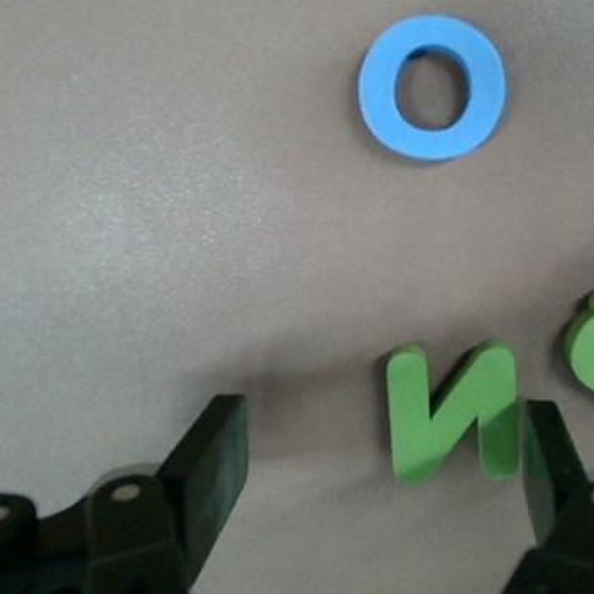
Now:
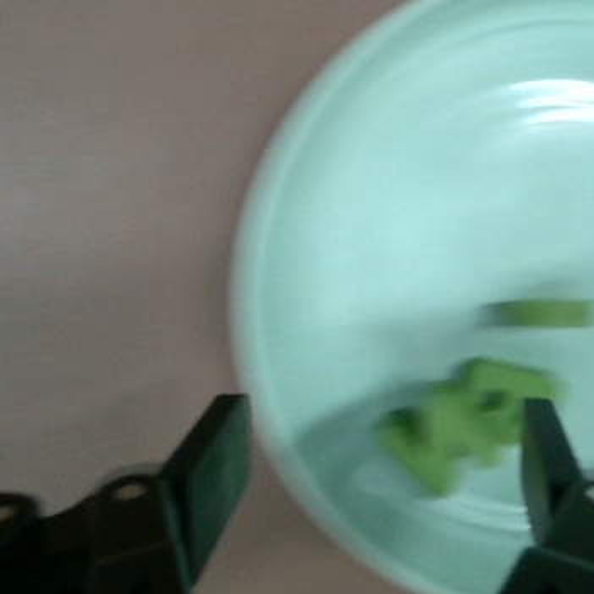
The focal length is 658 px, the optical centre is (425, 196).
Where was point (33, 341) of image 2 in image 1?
out of view
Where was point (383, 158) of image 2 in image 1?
out of view
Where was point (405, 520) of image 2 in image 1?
out of view
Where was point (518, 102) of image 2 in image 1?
out of view
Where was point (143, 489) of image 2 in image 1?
on the gripper
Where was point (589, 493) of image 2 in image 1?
on the gripper
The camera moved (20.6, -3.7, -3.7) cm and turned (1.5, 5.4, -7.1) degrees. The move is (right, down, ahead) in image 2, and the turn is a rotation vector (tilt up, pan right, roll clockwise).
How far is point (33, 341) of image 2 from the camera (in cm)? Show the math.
Match in image 1: out of view, so can't triangulate
Depth by eye ≈ 20.4 cm
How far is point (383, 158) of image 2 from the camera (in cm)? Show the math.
Match in image 1: out of view, so can't triangulate
Depth by eye ≈ 20.7 cm
